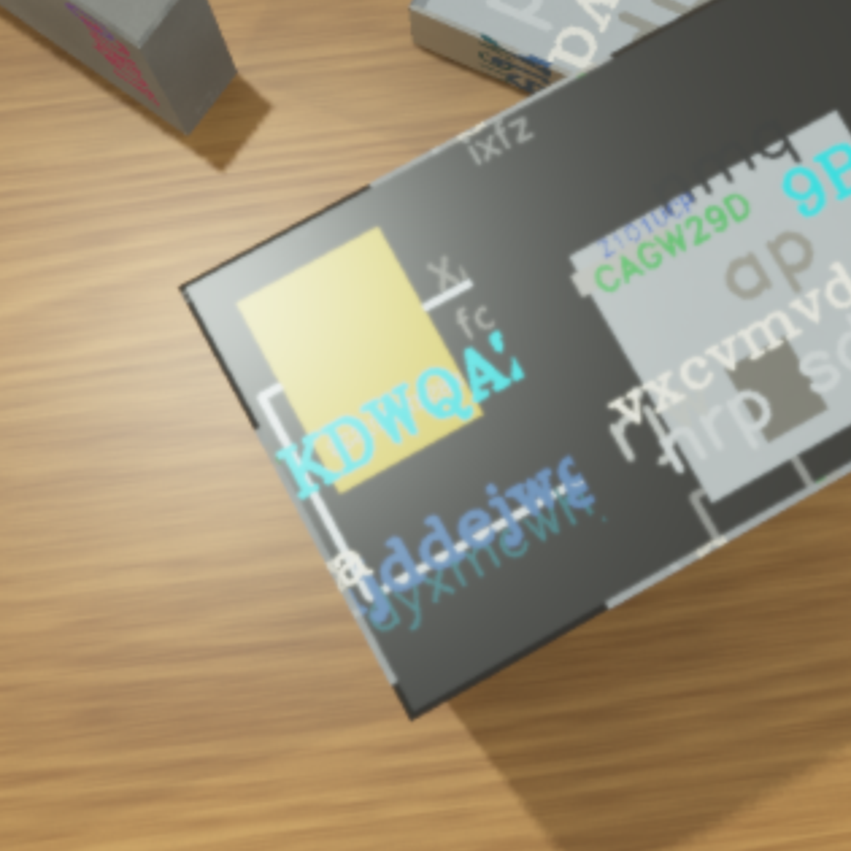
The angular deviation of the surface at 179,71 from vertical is 0°.
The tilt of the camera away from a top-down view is 7°.
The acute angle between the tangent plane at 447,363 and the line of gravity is 90°.
